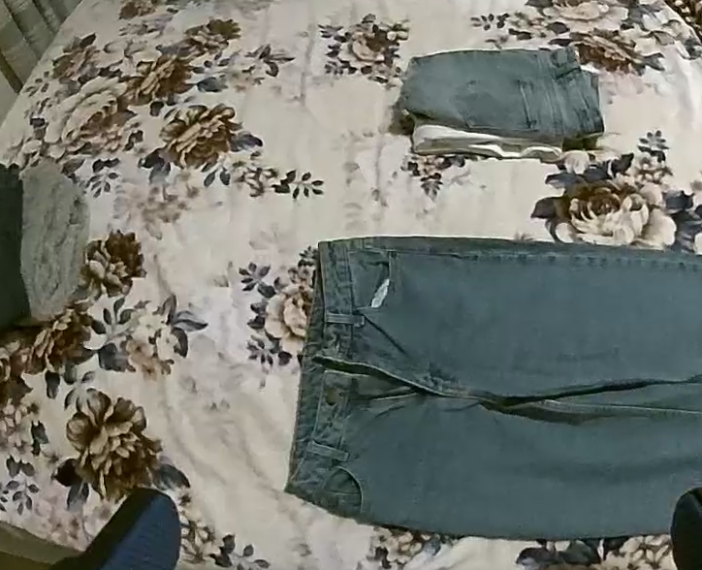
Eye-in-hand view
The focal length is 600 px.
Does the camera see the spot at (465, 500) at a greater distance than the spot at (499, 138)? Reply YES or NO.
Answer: NO
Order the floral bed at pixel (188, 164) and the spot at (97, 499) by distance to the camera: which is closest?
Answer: the spot at (97, 499)
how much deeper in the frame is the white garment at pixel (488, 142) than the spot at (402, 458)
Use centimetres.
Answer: approximately 20.8 cm
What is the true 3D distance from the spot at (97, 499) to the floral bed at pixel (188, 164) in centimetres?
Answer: approximately 59.7 cm
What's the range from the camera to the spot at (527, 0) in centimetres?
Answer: approximately 117.8 cm
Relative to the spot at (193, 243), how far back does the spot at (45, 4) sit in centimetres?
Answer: approximately 56.7 cm
